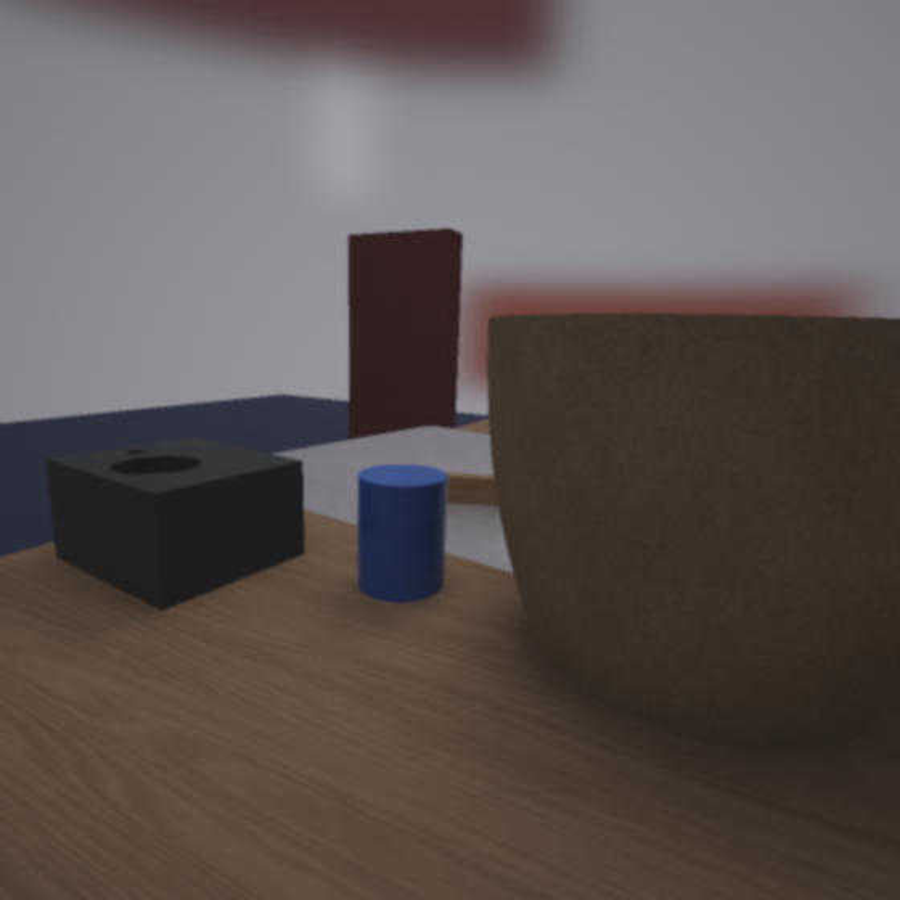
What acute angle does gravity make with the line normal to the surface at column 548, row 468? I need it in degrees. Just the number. 83
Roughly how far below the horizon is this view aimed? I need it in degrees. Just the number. 11
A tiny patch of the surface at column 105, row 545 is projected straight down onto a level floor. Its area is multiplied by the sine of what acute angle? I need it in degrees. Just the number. 0
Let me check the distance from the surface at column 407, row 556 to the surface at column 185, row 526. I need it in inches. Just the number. 4
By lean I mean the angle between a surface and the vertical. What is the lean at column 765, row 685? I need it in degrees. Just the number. 18
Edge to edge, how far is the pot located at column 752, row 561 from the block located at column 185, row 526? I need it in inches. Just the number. 5
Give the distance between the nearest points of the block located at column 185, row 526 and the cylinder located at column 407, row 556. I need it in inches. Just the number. 2
